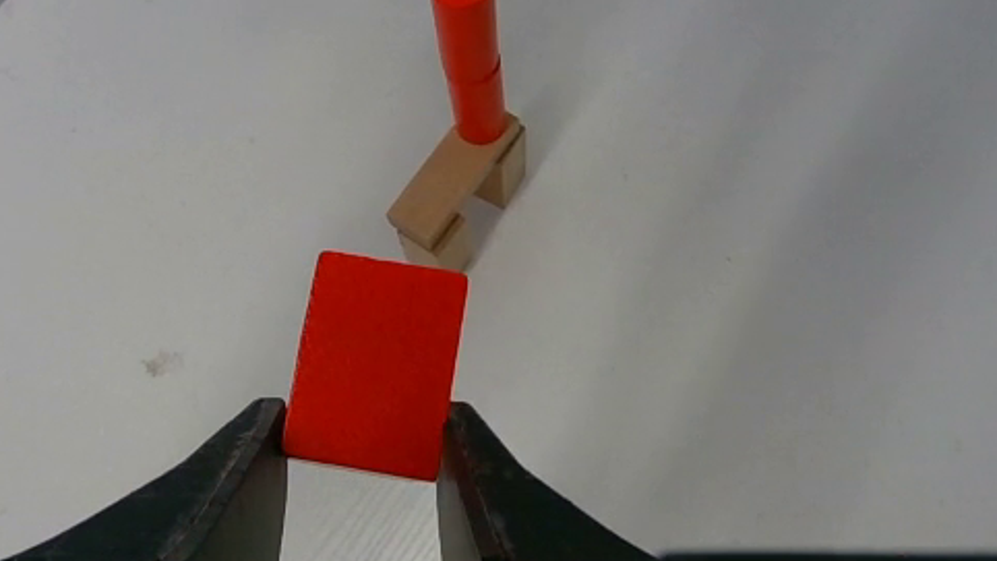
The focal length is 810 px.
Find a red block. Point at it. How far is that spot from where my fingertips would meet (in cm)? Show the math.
Where the fingertips would meet: at (363, 419), depth ≈ 14.9 cm
Red block: at (381, 336), depth ≈ 13.1 cm
Ahead = object depth - fingertip depth = 13.1 - 14.9 = -1.8 cm
Right of the fingertips ≈ 0.4 cm
Down from the fingertips ≈ -1.5 cm
Total distance = √(ahead² + right² + down²) = √((-1.8)² + 0.4² + (-1.5)²) = 2.4 cm
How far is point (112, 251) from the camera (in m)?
0.466
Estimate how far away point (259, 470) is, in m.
0.121
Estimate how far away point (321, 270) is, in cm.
13.2
